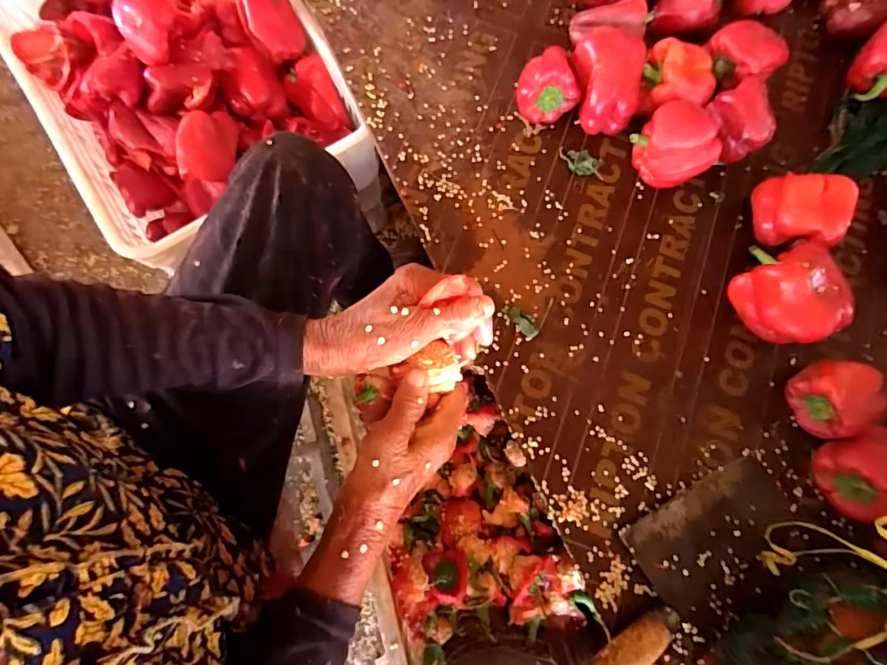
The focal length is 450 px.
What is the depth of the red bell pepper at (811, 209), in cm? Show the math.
Opposite edges: (750, 203), (858, 203)
Physical span: about 11.3 cm
Span in the image = 858 - 750 = 108 px
Distance from the camera = focal length * physical span / span in the image = 450 * 11.3 / 108 = 47.1 cm
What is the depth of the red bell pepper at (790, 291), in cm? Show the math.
Opposite edges: (743, 324), (841, 270)
Physical span: about 11.0 cm
Span in the image = sqrt((841 - 743)^2 + (324 - 270)^2) = 112 px
Distance from the camera = focal length * physical span / span in the image = 450 * 11.0 / 112 = 44.2 cm
